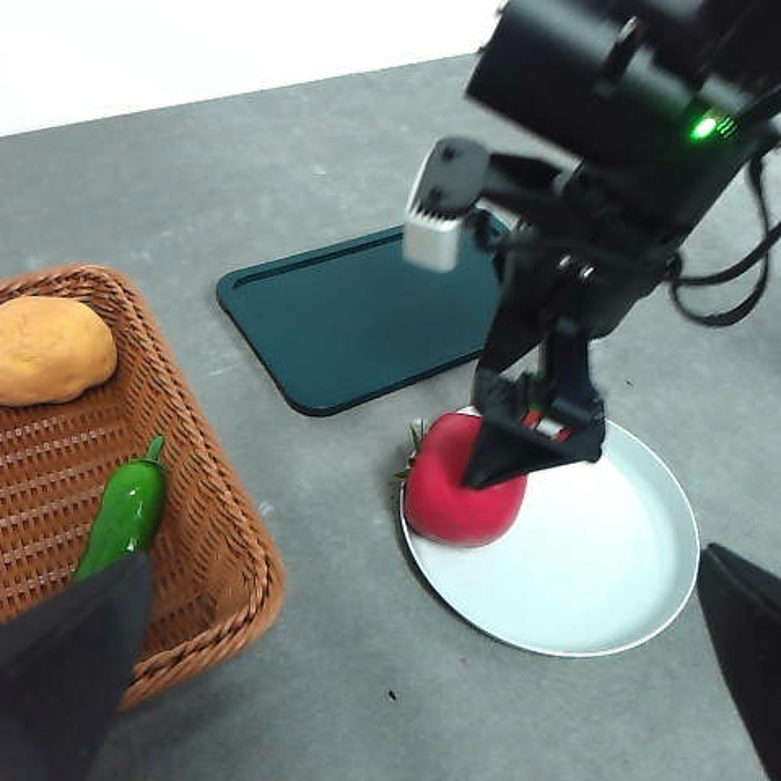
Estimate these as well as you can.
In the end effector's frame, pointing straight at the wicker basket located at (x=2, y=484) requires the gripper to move down.
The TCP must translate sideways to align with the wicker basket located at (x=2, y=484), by 10 inches left.
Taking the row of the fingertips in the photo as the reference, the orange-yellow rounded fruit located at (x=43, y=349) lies above it.
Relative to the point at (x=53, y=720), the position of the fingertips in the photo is higher.
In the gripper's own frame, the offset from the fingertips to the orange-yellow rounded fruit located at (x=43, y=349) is 9 inches left, 2 inches down and 12 inches forward.
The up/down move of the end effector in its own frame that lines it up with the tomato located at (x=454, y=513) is 5 inches down.
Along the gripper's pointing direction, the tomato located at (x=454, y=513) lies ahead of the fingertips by 10 inches.
